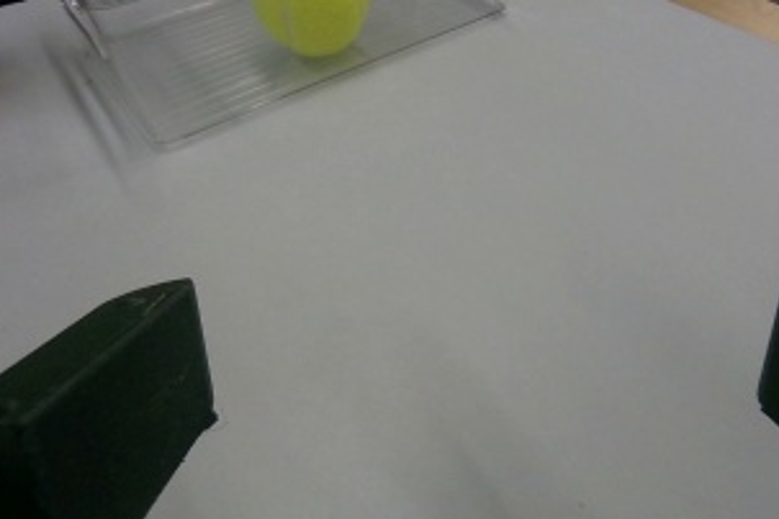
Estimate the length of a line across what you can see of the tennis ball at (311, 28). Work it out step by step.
Real size: about 5.6 cm
Endpoints: (266, 28), (361, 28)
Size in the image = 361 - 266 = 95 px
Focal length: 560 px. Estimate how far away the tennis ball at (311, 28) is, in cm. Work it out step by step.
Depth = focal length * real size / size in the image = 560 * 5.6 / 95 = 33.0 cm
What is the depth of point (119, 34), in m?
0.390
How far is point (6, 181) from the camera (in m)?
0.293
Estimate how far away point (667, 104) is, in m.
0.310
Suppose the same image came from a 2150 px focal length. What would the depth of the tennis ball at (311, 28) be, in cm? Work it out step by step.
Depth = focal length * real size / size in the image = 2150 * 5.6 / 95 = 126.7 cm
